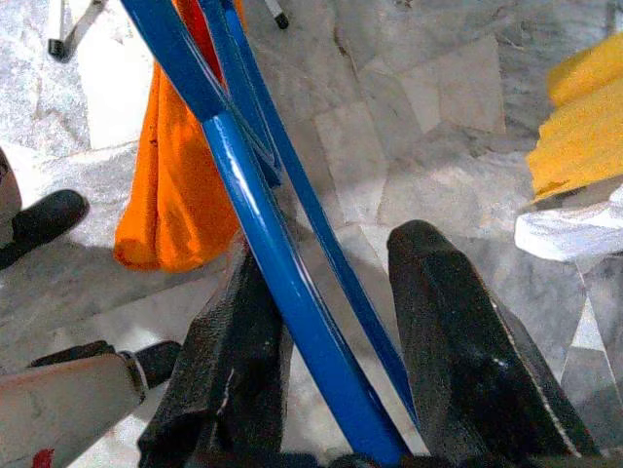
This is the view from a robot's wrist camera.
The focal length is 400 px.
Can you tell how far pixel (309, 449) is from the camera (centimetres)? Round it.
74 centimetres.
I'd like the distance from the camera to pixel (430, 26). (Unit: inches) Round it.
Around 42 inches.
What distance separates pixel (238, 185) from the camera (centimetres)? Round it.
Roughly 7 centimetres.
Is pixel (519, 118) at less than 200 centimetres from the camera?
yes
